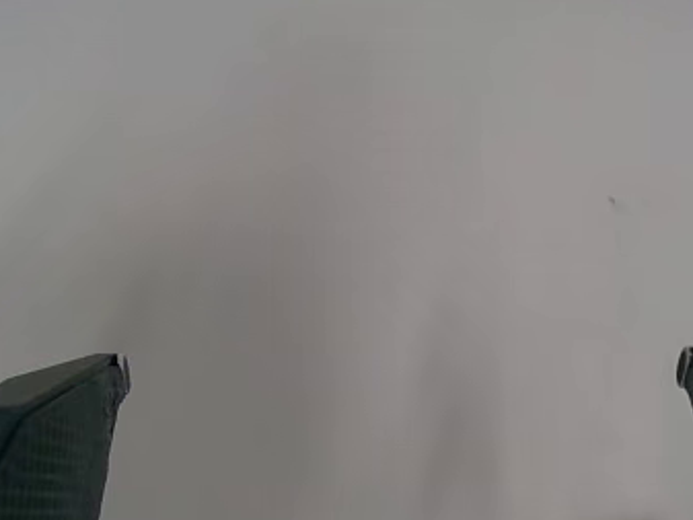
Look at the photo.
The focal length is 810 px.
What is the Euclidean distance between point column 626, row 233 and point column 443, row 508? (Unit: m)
0.146

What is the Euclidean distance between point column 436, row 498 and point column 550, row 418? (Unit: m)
0.044

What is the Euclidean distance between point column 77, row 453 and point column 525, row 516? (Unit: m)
0.135

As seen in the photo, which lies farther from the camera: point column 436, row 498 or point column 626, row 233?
point column 626, row 233

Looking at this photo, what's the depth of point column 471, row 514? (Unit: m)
0.189

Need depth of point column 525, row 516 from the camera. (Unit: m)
0.191

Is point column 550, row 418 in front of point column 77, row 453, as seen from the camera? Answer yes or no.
No.

